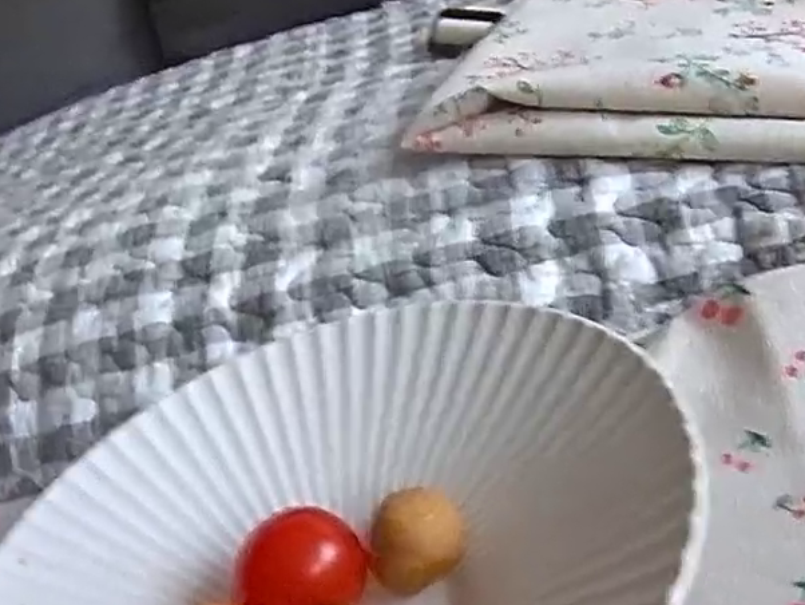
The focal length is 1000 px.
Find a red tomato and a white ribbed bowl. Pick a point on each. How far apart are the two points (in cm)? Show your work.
Red tomato: pixel (305, 558), depth ≈ 26.7 cm
White ribbed bowl: pixel (535, 419), depth ≈ 28.1 cm
Offset in the image plane ≈ 7.5 cm
Depth offset = 28.1 − 26.7 = 1.4 cm
Total distance = √(offset in the image plane² + depth offset²) = √(7.5² + 1.4²) = 7.6 cm
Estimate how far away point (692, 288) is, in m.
0.316
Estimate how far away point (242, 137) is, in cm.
51.6
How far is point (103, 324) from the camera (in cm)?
40.6
